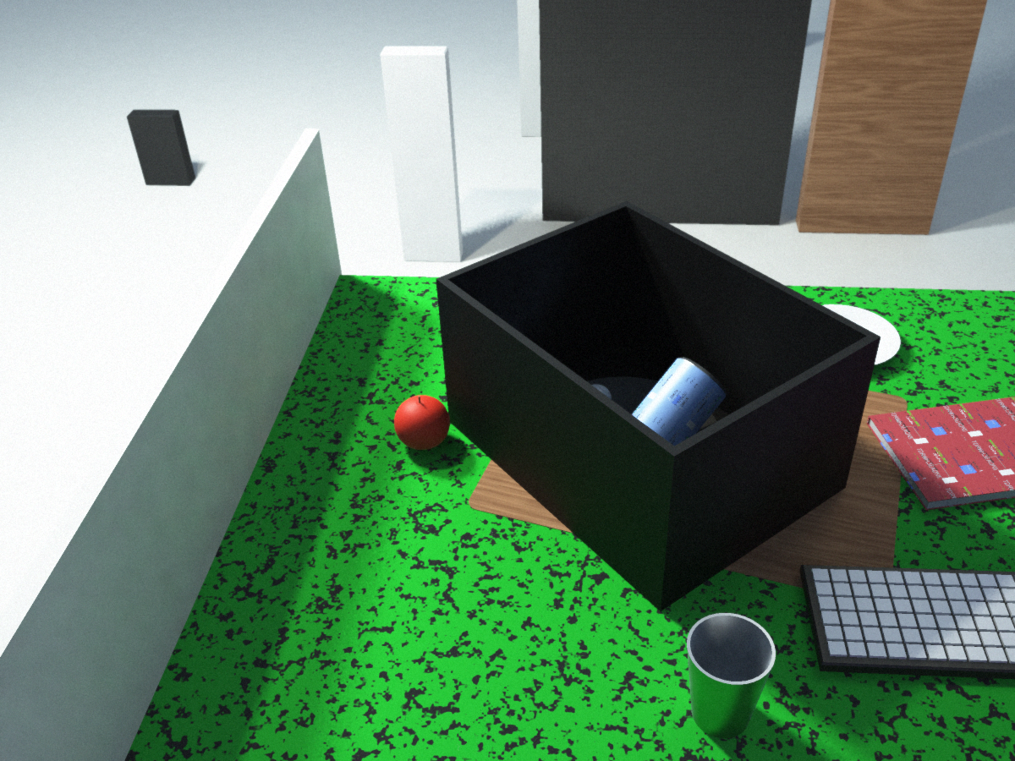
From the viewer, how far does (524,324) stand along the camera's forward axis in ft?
4.26

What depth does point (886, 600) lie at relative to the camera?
1.04 metres

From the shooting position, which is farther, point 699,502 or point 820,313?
point 820,313

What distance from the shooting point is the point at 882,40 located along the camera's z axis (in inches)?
107.26

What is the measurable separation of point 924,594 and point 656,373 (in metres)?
0.47

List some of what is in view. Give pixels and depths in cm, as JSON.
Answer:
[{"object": "cup", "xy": [727, 659], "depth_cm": 95.5}]

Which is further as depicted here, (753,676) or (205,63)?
(205,63)

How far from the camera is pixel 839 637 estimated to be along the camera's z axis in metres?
1.00

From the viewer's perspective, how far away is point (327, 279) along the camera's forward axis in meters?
1.55

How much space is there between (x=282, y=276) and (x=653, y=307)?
498 millimetres

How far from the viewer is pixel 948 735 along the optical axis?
3.059ft

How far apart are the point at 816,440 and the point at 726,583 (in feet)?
0.60

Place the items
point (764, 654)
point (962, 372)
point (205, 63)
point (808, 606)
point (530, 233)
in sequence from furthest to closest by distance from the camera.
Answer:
point (205, 63)
point (530, 233)
point (962, 372)
point (808, 606)
point (764, 654)

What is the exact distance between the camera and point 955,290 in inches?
59.83

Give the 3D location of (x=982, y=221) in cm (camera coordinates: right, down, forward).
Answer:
(147.7, -49.3, 311.9)

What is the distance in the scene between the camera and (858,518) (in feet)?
3.78

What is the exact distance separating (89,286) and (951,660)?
269.7 centimetres

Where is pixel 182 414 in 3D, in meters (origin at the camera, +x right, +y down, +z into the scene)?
(-0.338, 0.036, 1.043)
